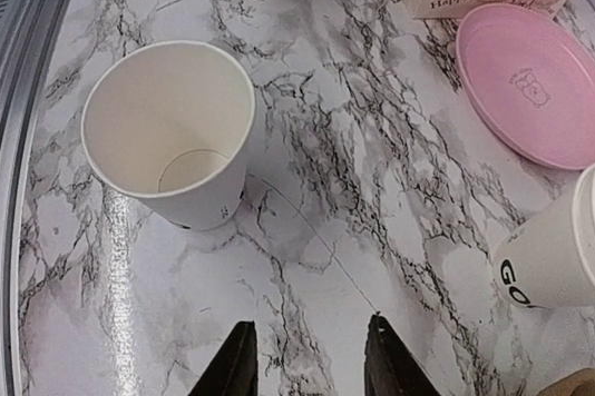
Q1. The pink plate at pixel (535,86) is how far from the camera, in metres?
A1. 0.342

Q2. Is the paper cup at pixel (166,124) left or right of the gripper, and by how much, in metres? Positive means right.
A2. -0.092

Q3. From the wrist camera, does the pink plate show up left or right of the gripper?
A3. right

